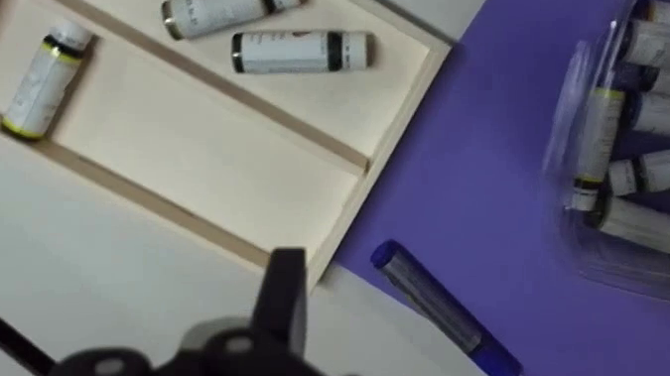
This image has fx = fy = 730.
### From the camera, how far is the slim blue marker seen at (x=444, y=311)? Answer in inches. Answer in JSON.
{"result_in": 18.3}

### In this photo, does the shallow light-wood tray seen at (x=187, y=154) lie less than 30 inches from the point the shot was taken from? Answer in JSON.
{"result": true}

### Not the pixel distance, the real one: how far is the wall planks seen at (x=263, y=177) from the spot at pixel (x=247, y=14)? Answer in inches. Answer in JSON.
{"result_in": null}

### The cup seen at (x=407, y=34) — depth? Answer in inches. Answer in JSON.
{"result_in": null}

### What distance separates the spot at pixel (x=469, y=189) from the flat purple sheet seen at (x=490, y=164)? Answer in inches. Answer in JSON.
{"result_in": 0.8}

